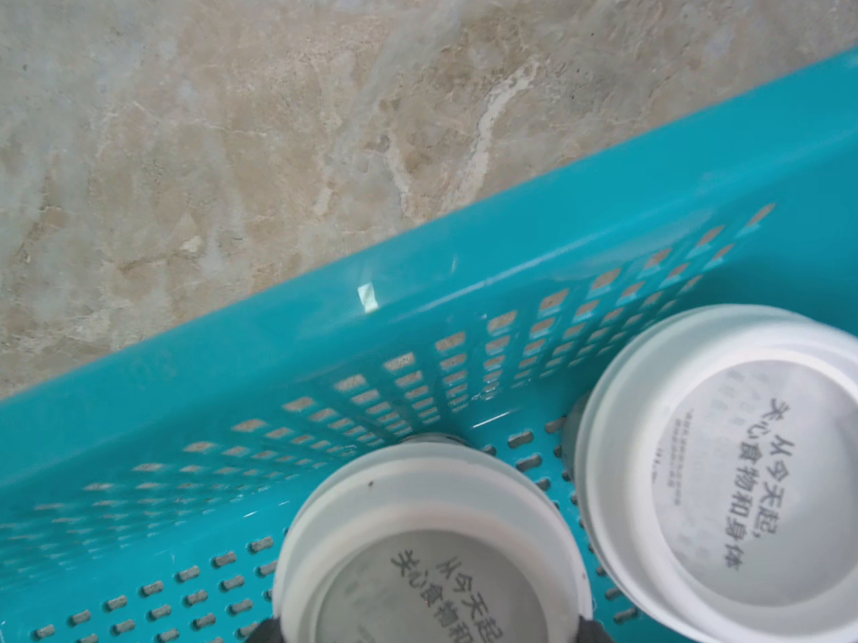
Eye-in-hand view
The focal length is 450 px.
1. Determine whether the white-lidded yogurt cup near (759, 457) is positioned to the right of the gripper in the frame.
yes
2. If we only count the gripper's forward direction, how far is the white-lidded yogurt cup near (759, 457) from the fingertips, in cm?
About 1.2 cm, forward only.
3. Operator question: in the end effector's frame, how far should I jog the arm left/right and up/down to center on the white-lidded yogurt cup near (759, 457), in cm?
You'd move 6.5 cm to the right and 3.4 cm up.
